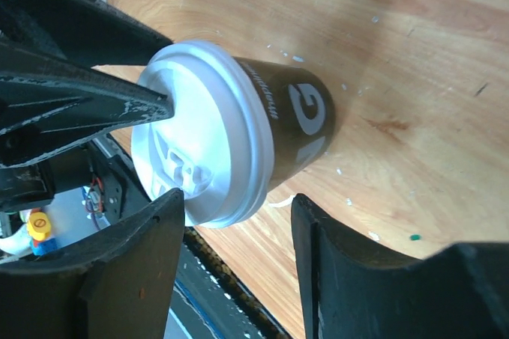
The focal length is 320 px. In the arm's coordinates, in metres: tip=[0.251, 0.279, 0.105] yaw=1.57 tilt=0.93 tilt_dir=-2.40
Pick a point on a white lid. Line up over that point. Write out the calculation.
White lid: at (201, 151)
Spot straight below the gripper: (237, 196)
Offset right in the picture: about -0.008 m
Offset up in the picture: about 0.022 m
Picture right, in the arm's axes = (cos(yaw), sin(yaw)) = (cos(1.57), sin(1.57)) = (0.001, 1.000)
Picture up, in the arm's axes = (-sin(yaw), cos(yaw)) = (-1.000, 0.001)
Move = offset right * picture right + offset up * picture up = -0.008 * (0.001, 1.000) + 0.022 * (-1.000, 0.001) = (-0.022, -0.008) m
Target = tip + move = (0.251, 0.279) + (-0.022, -0.008) = (0.229, 0.271) m
Length of the move = sqrt((-0.022)^2 + (-0.008)^2) = 0.023 m
Lined up before the move (within 0.02 m)? 0.023 >= 0.02, so no
